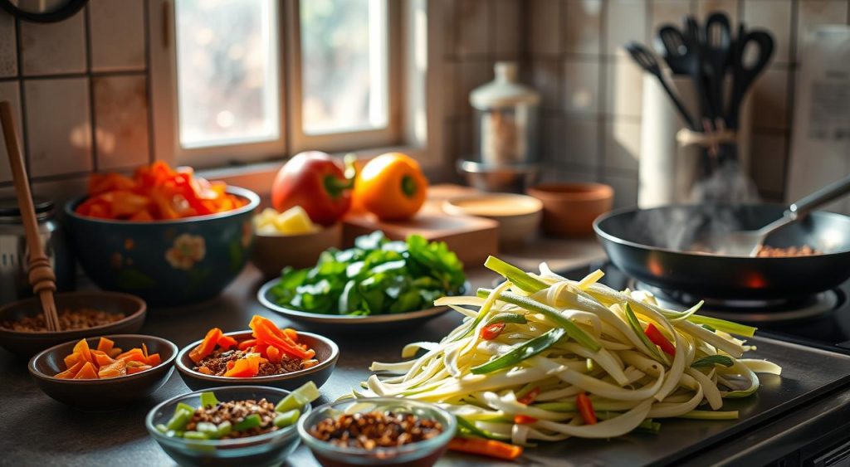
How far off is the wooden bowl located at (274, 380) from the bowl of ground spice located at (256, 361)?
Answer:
about 0.04 m
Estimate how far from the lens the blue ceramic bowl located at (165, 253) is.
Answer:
about 1.67 m
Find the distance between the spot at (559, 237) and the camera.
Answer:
about 2.13 m
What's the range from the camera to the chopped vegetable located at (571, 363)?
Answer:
about 1.36 m
